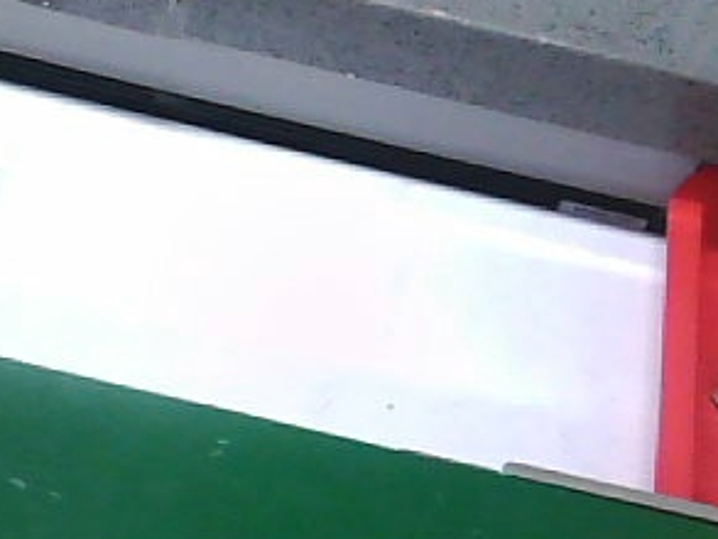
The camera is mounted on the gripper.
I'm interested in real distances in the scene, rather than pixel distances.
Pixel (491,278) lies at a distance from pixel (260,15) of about 141 millimetres.
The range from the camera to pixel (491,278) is 501 millimetres.
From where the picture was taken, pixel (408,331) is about 478 millimetres away.
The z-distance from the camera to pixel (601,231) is 526 millimetres.
